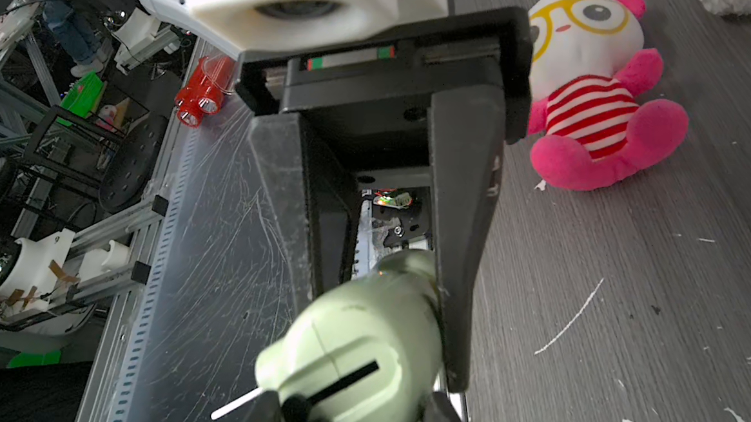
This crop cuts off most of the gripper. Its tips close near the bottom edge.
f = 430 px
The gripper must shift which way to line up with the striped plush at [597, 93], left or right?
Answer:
right
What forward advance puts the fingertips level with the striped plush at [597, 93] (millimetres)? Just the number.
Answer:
279
